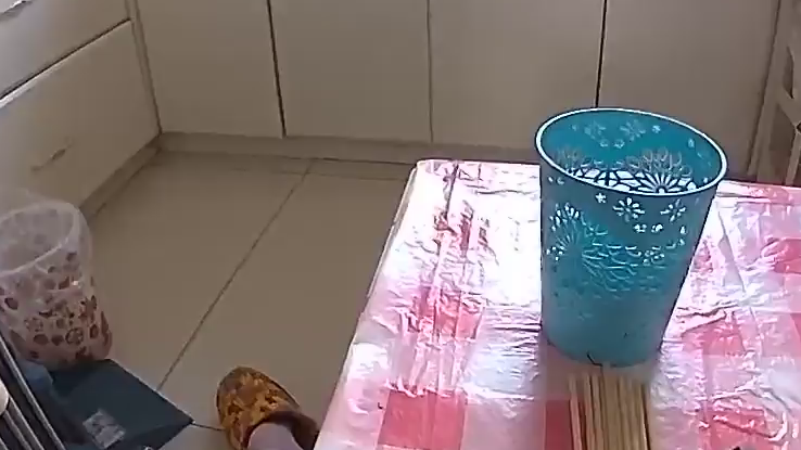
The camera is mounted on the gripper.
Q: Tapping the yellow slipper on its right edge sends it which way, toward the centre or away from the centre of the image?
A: away from the centre
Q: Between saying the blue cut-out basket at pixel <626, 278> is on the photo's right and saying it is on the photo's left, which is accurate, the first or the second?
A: the first
